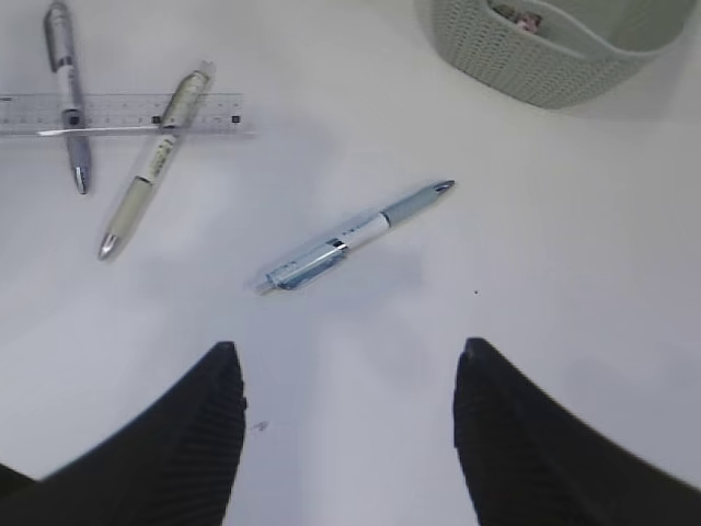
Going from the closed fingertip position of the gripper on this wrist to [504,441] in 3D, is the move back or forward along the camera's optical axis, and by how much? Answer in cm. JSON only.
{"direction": "back", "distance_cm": 3.1}

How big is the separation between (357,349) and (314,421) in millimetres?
49

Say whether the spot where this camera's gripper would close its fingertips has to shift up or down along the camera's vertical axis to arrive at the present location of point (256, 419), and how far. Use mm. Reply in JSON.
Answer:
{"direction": "down", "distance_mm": 77}

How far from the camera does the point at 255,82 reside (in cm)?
37.3

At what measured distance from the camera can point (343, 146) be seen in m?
0.366

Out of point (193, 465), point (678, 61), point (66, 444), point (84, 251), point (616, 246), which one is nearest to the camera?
point (193, 465)

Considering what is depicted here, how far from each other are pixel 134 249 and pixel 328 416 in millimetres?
156

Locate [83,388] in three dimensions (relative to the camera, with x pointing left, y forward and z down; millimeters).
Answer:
(153, 308, 83)

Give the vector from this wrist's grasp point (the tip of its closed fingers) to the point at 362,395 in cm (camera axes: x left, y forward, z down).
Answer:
(-0.7, 20.0, 6.6)

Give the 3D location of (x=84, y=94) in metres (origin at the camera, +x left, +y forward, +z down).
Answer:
(0.177, 0.358, -0.097)

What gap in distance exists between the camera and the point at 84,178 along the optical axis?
337mm

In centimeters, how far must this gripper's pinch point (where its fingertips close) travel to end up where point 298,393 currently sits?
20.9

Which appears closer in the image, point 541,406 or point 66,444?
point 541,406

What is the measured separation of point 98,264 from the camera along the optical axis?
0.328m

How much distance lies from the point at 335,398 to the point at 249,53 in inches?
9.50

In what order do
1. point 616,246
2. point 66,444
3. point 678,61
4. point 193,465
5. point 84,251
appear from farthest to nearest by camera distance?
point 678,61, point 616,246, point 84,251, point 66,444, point 193,465

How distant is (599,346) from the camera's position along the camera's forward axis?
0.342 metres

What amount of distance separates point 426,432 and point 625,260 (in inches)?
6.91

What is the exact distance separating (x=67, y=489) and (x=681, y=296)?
38.3cm

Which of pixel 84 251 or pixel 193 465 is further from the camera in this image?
pixel 84 251

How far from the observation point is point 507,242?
1.169 feet

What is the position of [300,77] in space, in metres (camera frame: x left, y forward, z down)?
(0.036, 0.378, -0.115)

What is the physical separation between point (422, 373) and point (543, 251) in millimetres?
115

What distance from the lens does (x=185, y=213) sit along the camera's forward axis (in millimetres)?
343

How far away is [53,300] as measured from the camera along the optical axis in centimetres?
32.0

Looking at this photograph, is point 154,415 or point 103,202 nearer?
point 154,415

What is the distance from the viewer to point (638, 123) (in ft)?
1.282
